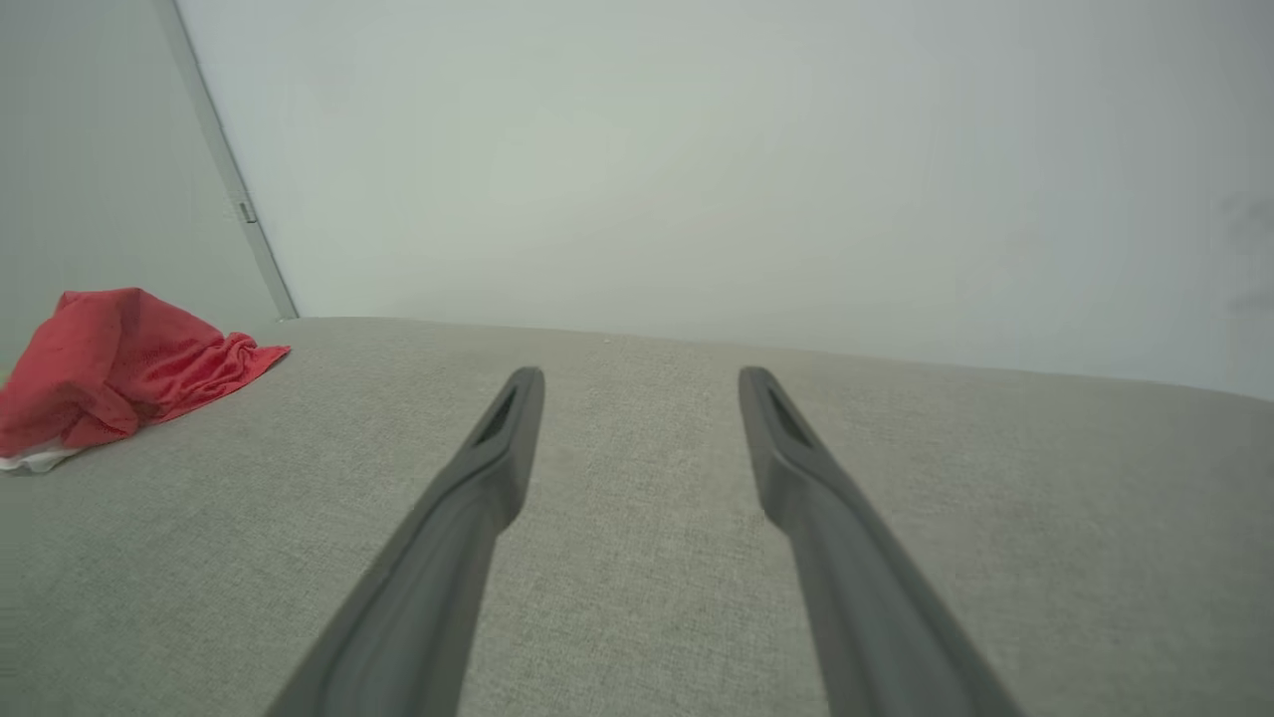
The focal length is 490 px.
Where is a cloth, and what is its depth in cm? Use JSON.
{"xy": [125, 361], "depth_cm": 37.8}
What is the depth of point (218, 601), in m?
0.238
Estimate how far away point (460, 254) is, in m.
0.761
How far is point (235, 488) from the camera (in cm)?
30.9
